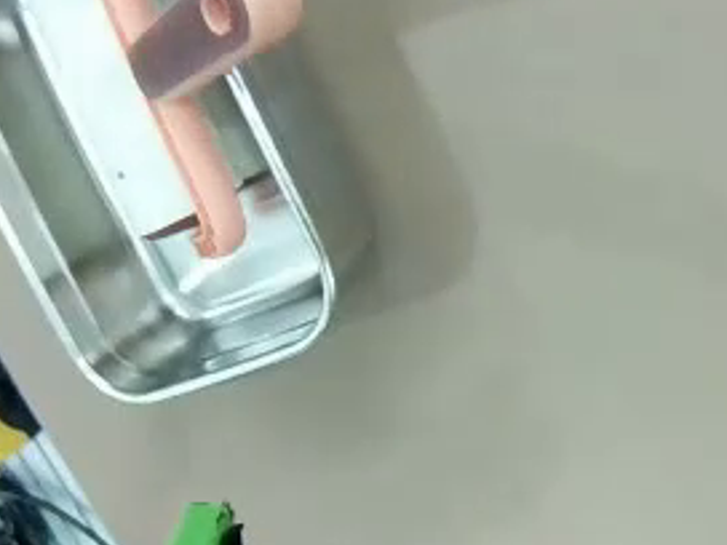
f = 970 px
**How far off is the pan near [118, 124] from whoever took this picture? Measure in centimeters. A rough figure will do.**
33

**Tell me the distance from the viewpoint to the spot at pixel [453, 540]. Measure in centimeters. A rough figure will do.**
40

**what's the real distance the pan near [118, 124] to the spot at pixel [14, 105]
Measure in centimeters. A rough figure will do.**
7

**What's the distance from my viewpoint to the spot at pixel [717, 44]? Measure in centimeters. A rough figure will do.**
28

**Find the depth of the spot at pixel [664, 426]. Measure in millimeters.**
340

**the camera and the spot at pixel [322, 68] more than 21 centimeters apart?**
yes

